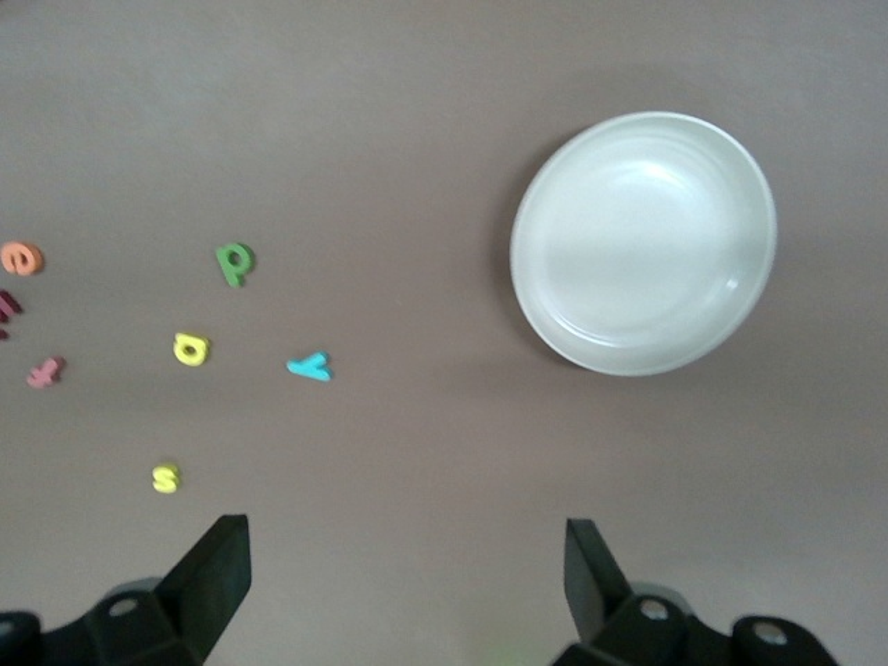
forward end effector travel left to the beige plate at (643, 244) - 26.9 cm
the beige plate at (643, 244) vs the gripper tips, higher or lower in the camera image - higher
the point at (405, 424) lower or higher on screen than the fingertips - higher
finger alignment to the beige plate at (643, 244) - right 16.7 cm and up 10.0 cm
